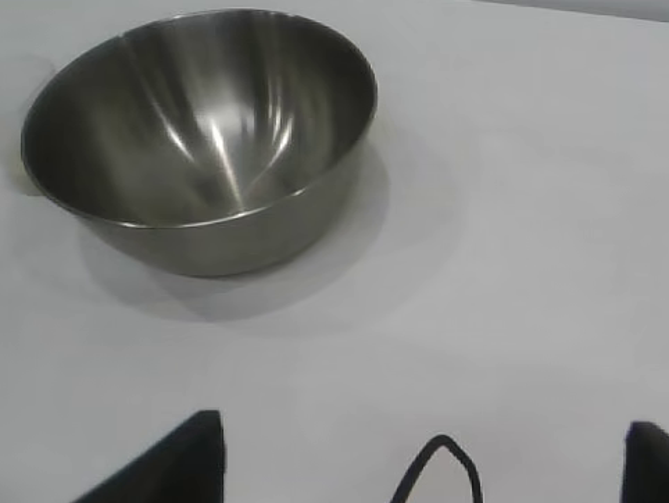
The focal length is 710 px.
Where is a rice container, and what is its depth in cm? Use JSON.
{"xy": [197, 129], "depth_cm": 52.3}
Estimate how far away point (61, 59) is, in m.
0.64
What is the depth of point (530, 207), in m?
0.51
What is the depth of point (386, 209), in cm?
50.7
